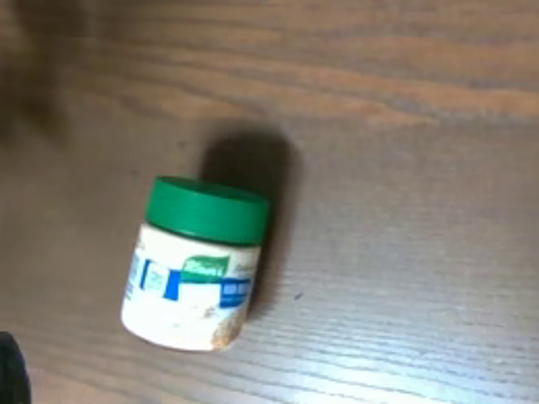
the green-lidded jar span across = 62 millimeters
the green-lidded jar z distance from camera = 350 millimeters
